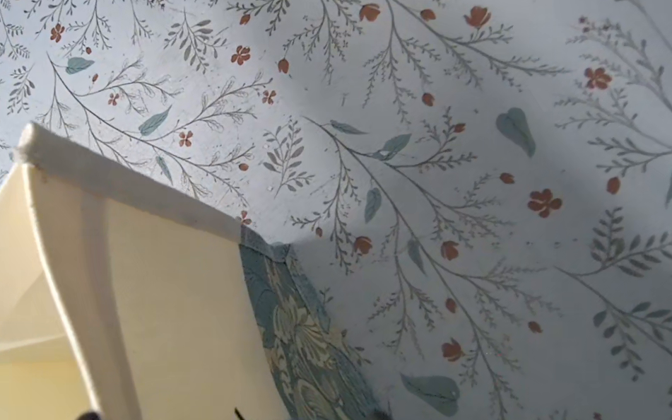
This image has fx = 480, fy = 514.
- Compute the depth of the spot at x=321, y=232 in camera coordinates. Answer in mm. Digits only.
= 339
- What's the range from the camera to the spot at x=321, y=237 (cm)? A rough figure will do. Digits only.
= 34
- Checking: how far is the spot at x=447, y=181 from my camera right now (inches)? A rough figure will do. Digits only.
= 13
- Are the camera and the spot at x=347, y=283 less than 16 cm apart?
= No
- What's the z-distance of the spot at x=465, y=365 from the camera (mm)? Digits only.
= 310
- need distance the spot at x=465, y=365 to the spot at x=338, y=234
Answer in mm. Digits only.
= 104
